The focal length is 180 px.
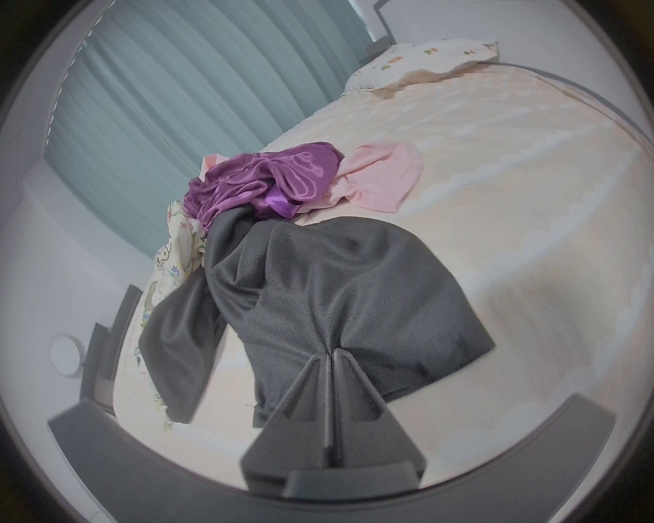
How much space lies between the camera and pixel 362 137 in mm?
243

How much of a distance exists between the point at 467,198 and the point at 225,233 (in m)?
0.205

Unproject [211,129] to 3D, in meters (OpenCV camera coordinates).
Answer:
(-0.896, -1.030, 1.015)

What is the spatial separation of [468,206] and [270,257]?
142 mm

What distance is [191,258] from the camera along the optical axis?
0.560ft

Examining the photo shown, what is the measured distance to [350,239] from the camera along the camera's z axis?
119mm

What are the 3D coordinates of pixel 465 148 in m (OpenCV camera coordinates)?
(0.137, -0.112, 0.127)

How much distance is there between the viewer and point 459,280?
0.083 metres

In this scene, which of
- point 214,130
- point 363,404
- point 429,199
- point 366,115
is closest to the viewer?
point 363,404

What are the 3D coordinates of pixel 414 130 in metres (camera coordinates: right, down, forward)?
(0.117, -0.175, 0.185)

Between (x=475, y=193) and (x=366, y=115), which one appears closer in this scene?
(x=475, y=193)

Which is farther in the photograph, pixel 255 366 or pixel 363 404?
pixel 255 366

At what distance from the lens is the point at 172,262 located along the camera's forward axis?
155mm

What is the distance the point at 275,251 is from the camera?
11.5cm

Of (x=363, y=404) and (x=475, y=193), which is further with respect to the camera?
(x=475, y=193)

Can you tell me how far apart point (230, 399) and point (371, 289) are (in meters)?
0.150

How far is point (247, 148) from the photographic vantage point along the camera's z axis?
1199mm

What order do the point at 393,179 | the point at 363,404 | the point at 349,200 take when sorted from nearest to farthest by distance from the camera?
1. the point at 363,404
2. the point at 393,179
3. the point at 349,200

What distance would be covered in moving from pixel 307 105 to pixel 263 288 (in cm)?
147.3

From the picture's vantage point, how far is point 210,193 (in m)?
0.199

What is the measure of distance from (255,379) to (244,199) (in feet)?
0.528

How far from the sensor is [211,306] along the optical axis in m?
0.166

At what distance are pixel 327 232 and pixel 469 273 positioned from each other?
0.100 metres
